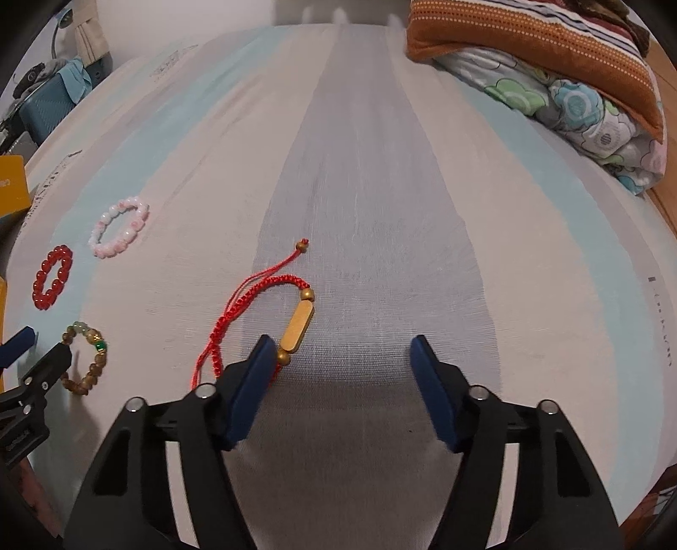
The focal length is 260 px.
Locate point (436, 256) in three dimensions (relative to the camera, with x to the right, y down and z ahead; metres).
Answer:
(0.062, -0.013, 0.170)

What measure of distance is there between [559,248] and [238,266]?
275 mm

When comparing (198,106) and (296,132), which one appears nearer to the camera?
(296,132)

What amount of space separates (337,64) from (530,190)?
431 millimetres

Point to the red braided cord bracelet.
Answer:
(251, 293)

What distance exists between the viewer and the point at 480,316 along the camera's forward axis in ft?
0.49

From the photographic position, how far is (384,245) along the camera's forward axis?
171 millimetres

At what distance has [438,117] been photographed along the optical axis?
11.77 inches

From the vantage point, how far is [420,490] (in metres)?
0.10

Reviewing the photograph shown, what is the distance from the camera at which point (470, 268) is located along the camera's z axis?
16.8 centimetres

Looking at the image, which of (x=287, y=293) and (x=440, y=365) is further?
(x=287, y=293)

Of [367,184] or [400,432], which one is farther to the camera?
[367,184]

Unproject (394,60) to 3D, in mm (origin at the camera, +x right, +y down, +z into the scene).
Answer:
(113, -501, 445)

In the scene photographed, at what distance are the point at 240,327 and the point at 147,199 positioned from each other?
0.17 m

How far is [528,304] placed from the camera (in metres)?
0.16

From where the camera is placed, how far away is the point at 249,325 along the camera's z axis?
0.14m

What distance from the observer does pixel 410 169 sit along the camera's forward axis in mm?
219

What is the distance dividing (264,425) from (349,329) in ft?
0.23
